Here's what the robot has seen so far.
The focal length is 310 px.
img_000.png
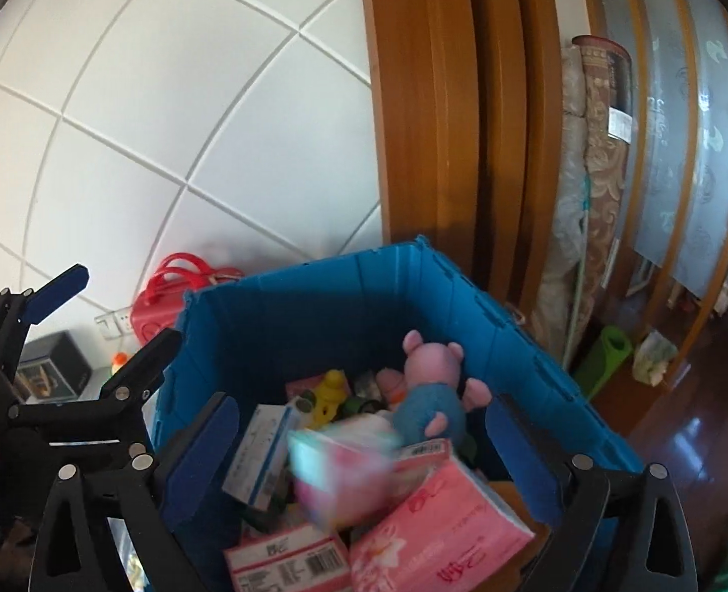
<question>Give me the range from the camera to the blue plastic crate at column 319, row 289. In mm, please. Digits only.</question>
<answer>510</answer>
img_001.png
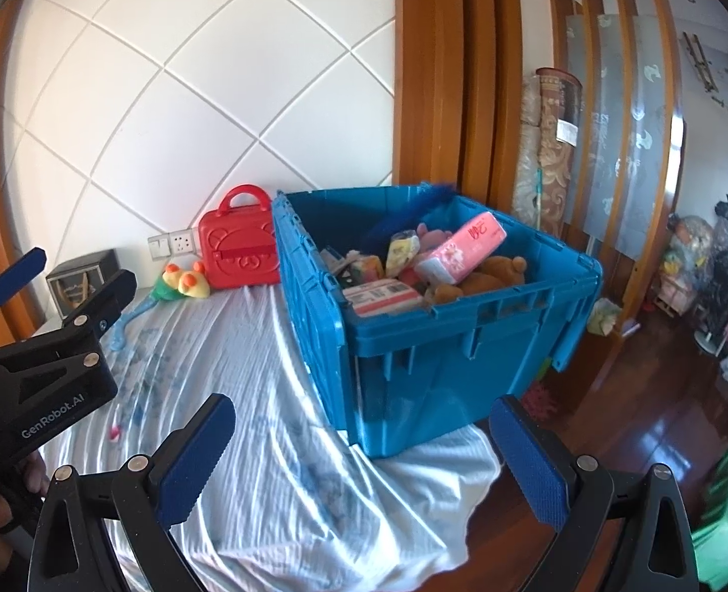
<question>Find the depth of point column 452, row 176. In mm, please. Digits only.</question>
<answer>930</answer>
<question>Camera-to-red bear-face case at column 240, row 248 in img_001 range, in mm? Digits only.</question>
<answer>777</answer>
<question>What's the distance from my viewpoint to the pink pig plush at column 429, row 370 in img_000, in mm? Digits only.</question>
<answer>394</answer>
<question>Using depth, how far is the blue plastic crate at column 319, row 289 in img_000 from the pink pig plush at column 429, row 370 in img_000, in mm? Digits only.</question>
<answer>226</answer>
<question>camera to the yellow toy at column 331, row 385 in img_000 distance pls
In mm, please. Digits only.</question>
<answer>479</answer>
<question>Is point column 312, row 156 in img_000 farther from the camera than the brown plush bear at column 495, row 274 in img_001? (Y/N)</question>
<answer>Y</answer>
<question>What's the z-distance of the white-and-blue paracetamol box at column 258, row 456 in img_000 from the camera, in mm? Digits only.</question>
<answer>294</answer>
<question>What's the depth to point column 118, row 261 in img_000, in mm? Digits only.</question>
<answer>599</answer>
